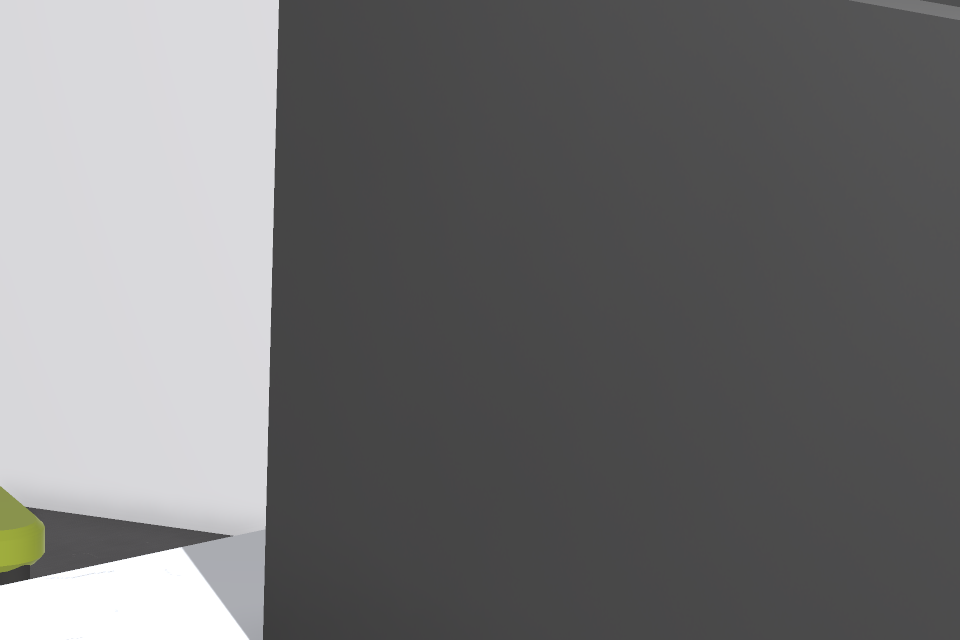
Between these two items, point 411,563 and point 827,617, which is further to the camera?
point 411,563

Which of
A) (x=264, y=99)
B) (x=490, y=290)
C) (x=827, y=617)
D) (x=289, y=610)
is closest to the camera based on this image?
(x=827, y=617)

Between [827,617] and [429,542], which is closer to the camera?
[827,617]

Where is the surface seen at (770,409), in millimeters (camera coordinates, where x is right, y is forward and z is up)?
(52, 648, -16)

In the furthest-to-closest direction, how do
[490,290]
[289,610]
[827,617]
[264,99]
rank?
[264,99] > [289,610] > [490,290] > [827,617]

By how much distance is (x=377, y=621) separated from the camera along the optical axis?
2.537ft

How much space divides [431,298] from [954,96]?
17.3 centimetres

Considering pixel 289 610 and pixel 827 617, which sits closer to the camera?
pixel 827 617

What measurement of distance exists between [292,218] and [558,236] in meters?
0.105

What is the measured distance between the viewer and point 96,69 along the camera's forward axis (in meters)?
4.318

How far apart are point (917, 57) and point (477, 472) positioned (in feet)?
0.543

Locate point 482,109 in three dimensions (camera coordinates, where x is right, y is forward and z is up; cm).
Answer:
(0.1, 72.3, 4.2)

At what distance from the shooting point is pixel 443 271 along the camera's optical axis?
740 mm

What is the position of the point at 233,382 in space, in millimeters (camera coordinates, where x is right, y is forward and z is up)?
(-292, 4320, -74)

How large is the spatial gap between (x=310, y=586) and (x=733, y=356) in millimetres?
171

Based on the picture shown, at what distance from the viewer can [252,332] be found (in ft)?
14.105

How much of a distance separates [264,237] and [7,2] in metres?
0.426

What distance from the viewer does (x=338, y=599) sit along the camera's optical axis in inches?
30.98

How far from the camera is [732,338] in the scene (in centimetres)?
65.6

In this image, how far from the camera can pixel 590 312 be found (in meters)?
0.695

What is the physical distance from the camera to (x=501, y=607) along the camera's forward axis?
73.0 cm

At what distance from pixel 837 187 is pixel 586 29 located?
3.20 inches

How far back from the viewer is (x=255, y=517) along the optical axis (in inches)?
170.83
